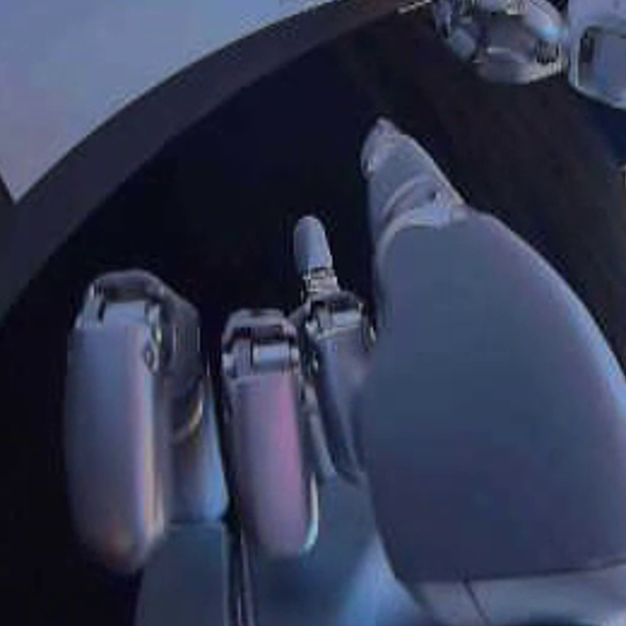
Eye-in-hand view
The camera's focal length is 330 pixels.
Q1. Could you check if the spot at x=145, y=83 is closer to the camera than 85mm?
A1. no

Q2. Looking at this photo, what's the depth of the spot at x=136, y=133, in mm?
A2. 218mm

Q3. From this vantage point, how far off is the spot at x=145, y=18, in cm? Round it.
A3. 15cm

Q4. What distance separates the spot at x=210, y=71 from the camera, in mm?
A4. 241mm

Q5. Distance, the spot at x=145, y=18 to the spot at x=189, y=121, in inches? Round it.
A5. 5in

